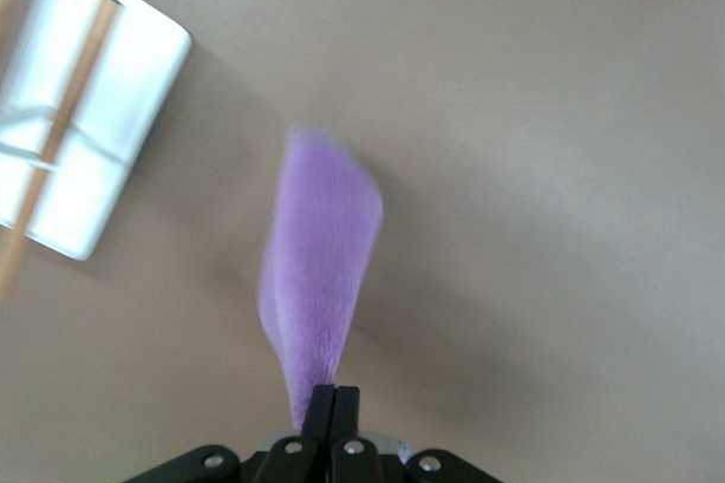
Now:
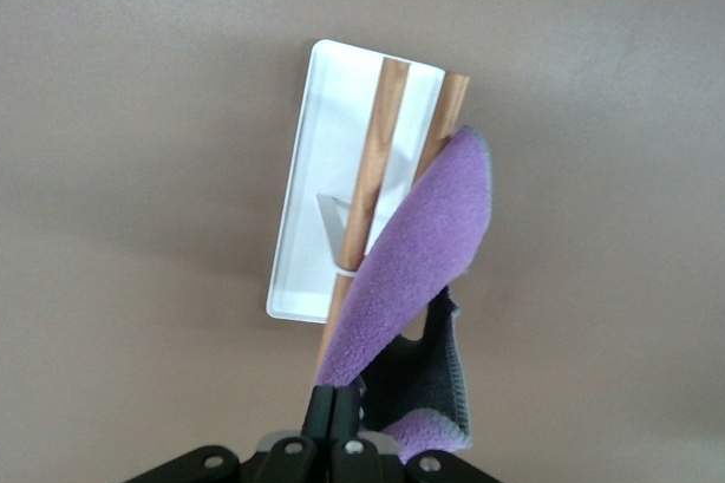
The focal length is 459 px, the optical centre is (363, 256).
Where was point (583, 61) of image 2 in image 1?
[330, 77]
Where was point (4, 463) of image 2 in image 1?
out of view
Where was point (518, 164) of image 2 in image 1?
[255, 151]
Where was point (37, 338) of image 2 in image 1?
out of view
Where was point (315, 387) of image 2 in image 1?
on the gripper
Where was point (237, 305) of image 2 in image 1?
out of view
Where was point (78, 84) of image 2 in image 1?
out of view
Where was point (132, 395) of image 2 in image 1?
out of view
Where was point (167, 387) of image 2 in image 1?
out of view
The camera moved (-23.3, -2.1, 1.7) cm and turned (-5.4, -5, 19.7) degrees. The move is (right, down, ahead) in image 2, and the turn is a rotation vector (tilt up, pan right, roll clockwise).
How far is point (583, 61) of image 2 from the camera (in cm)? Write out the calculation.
Match in image 1: (330, 77)
Lens distortion: small
Without the rotation = (330, 77) rotated by (5.4, 5, -19.7) degrees = (301, 44)
Parallax in x = 301 − 583 = -282 px
Pixels from centre = 301 − 363 = -62 px
Depth = (focal length × move right − pixels from centre × move ahead) ÷ parallax = (459 × (-23.3) − (-62) × 1.7) ÷ (-282) = (-10694.7 − (-105.4)) ÷ (-282) = -10589.3 ÷ (-282) = 37.6 cm
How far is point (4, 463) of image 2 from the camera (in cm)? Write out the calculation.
Match in image 1: out of view, so can't triangulate
Estimated depth ≈ 45.7 cm
